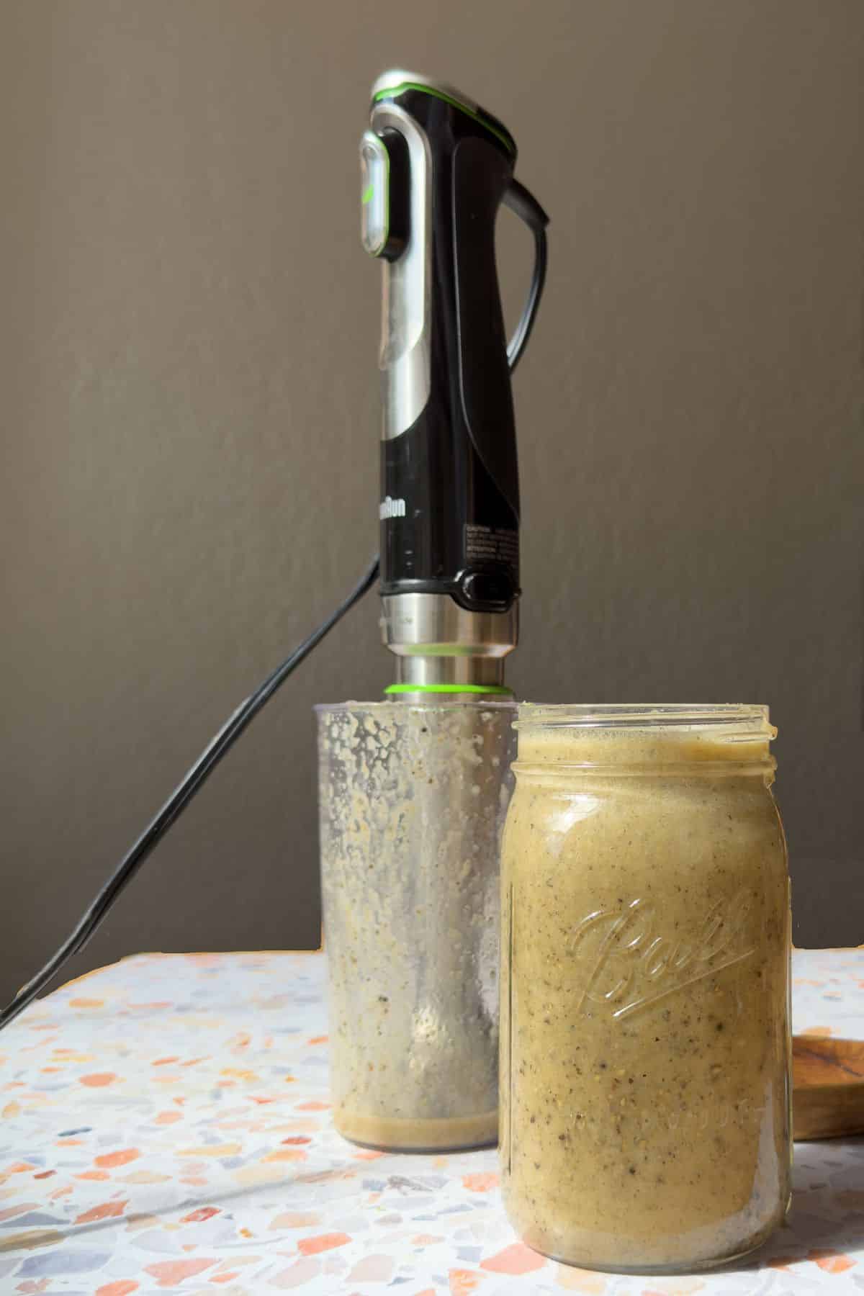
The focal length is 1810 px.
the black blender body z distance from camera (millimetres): 658
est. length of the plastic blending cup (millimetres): 156
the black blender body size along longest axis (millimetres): 223
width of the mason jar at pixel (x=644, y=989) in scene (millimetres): 86
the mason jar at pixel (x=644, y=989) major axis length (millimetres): 170
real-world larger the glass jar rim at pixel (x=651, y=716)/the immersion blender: immersion blender
